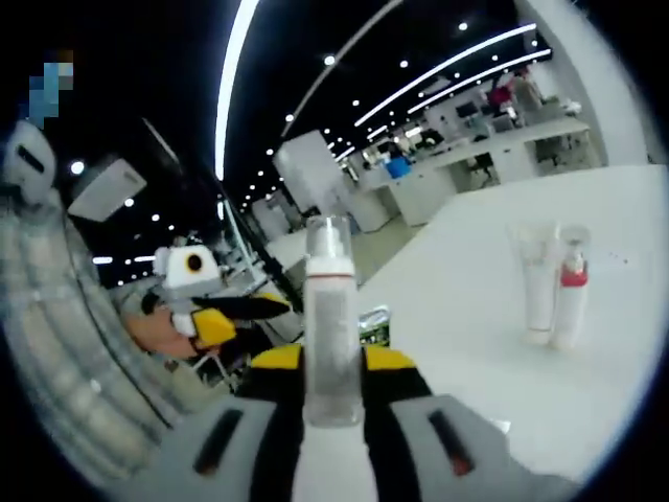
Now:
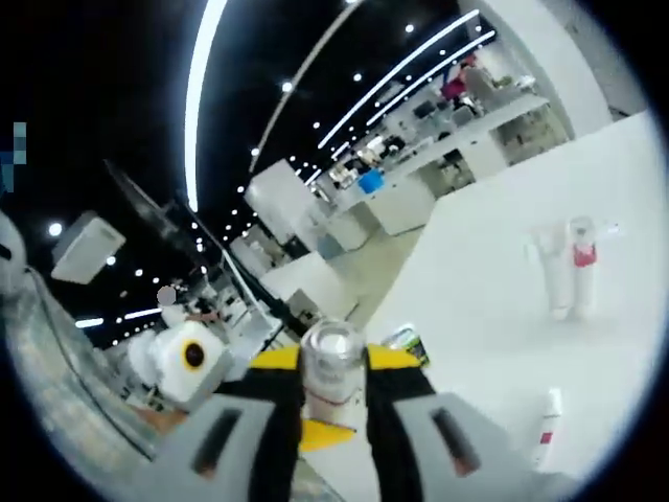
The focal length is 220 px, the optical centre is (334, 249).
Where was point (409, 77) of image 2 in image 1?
[457, 75]
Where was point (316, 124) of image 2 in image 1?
[355, 102]
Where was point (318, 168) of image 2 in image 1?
[352, 146]
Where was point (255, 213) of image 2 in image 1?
[281, 178]
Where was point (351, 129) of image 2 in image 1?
[391, 113]
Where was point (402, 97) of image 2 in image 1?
[448, 93]
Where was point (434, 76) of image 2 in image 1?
[483, 80]
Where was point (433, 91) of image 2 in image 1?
[479, 94]
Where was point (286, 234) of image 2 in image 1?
[307, 204]
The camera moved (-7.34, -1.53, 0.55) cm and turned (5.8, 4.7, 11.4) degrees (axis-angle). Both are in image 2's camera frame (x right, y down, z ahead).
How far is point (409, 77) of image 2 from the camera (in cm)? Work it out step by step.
In image 1: (457, 75)
Lens distortion: too large to triangulate
Depth by eye ≈ 431.9 cm
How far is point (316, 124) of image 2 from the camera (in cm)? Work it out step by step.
In image 1: (355, 102)
Lens distortion: too large to triangulate
Depth by eye ≈ 459.7 cm
